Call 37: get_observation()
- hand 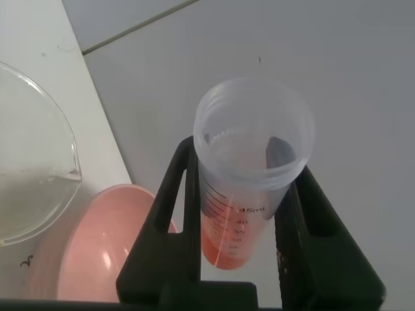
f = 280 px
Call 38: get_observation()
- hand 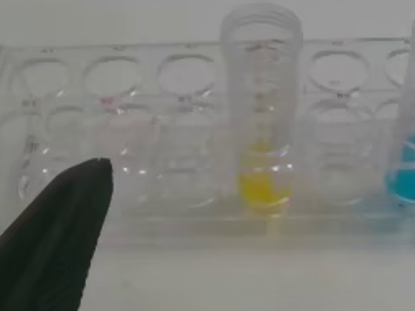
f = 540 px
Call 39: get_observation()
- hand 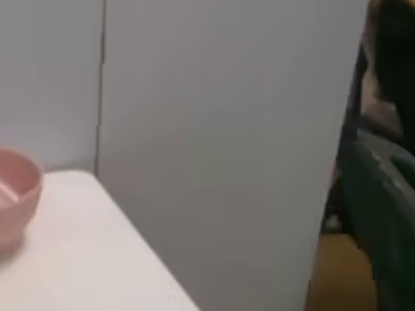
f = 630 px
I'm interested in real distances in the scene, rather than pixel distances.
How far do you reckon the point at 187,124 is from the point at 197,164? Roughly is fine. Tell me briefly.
Roughly 7 centimeters in a straight line.
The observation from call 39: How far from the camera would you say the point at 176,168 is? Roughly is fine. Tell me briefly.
Around 88 centimeters.
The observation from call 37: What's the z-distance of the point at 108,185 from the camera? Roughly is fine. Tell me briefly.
Estimated at 32 centimeters.
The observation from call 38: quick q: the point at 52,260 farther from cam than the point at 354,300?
No.
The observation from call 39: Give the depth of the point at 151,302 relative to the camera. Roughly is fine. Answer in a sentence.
Its depth is about 57 centimeters.
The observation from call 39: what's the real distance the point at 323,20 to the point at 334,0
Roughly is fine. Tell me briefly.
Roughly 3 centimeters in a straight line.
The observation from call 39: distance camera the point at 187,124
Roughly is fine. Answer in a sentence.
The camera is 86 centimeters from the point at 187,124.
